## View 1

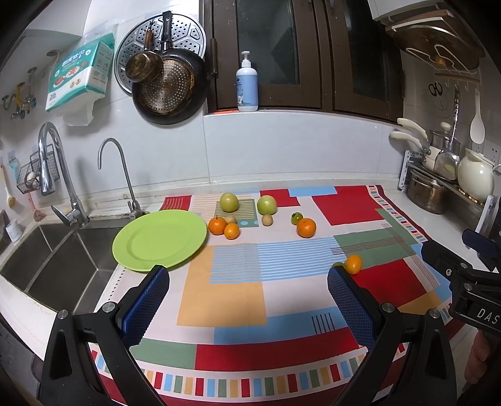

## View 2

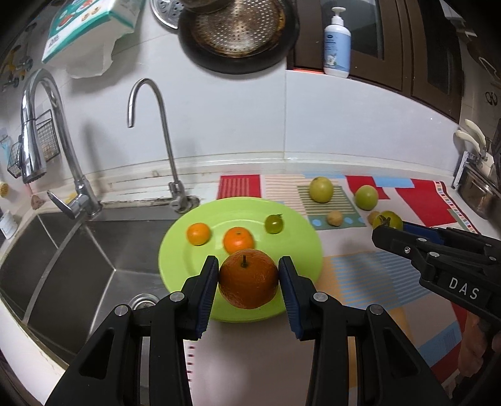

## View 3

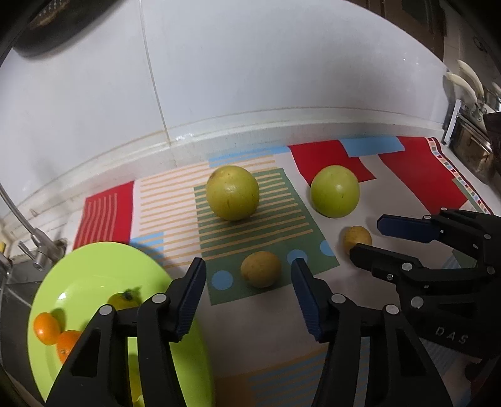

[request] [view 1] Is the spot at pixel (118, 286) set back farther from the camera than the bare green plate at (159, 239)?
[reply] nope
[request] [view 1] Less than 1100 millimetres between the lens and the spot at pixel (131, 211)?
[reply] yep
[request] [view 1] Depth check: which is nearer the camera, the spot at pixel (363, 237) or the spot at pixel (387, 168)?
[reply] the spot at pixel (363, 237)
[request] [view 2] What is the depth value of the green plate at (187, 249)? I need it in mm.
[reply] ~256 millimetres
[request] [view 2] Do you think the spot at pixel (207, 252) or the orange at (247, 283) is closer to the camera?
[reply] the orange at (247, 283)
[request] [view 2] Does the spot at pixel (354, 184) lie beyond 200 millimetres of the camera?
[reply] yep
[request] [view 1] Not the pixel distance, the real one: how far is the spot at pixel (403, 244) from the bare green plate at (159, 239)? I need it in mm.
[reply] ~556 millimetres
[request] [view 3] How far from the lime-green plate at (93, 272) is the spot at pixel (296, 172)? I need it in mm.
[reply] ~244 millimetres
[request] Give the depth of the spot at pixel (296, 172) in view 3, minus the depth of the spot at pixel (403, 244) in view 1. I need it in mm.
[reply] -113 millimetres
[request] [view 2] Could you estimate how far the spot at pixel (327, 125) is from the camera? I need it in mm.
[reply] ~366 millimetres
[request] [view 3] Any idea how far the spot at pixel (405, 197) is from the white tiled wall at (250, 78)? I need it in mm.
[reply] ~244 millimetres
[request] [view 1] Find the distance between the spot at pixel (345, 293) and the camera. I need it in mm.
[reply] ~82 millimetres
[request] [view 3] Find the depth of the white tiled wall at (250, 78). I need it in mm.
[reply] ~187 millimetres
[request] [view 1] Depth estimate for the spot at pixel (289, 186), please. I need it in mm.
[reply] ~574 millimetres
